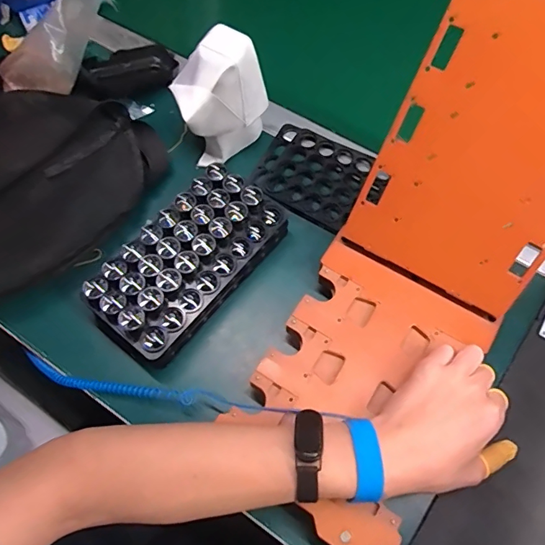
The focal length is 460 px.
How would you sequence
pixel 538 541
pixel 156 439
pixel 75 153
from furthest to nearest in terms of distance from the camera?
pixel 75 153
pixel 538 541
pixel 156 439

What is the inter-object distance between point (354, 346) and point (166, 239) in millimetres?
200

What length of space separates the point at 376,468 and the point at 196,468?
0.127 meters

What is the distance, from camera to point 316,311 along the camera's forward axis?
42.6 cm

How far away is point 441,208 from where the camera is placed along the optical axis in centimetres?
39.8

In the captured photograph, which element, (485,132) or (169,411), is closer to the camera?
(485,132)

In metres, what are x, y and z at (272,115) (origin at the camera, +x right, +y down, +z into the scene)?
(0.000, -0.188, 0.552)

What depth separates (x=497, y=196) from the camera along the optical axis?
0.375 metres

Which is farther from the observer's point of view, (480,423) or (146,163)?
(146,163)

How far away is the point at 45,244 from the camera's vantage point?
0.476 m

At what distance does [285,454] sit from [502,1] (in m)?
0.361

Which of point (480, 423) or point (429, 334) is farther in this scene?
point (429, 334)

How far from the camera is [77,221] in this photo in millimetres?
480

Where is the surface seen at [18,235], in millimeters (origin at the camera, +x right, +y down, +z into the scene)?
(-263, -38, 479)

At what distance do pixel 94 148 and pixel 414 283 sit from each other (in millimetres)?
360

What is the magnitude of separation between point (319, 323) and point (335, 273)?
0.174 feet

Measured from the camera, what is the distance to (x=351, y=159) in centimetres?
52.5

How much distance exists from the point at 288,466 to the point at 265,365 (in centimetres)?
9.5

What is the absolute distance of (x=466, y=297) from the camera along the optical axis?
0.410 meters

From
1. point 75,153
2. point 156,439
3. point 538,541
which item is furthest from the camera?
point 75,153

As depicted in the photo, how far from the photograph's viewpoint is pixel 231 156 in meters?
0.534

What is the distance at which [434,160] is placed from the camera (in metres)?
0.385

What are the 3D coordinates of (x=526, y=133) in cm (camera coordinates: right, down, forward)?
(19.5, -10.7, 35.3)
